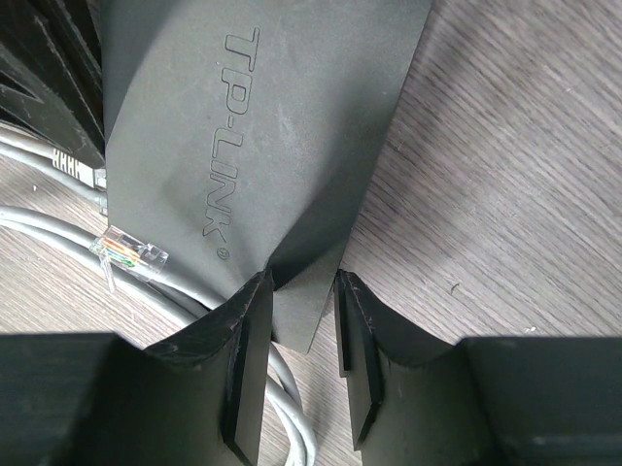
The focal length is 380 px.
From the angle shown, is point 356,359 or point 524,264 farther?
point 524,264

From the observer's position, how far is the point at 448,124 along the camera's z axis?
130 mm

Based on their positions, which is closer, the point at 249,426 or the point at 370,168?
the point at 249,426

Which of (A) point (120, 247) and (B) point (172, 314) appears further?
(B) point (172, 314)

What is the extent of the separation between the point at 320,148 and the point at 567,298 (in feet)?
0.369

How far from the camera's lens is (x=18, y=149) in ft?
0.628

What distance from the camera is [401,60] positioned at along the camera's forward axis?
10.6 centimetres

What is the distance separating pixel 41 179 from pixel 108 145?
80mm

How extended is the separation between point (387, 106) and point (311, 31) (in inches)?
1.19

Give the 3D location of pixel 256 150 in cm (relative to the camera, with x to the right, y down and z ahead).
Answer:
(-1.9, -2.8, 13.0)

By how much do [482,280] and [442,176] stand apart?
0.047 m

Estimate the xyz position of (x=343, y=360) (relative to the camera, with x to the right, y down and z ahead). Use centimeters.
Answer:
(1.0, 4.1, 12.2)

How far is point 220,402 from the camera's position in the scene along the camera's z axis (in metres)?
0.063

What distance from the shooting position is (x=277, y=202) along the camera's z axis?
0.136 m

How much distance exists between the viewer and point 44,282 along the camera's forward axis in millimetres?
236

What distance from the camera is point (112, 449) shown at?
3.6cm

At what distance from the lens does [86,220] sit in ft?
0.659

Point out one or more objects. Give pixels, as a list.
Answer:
- loose clear plug (129, 250)
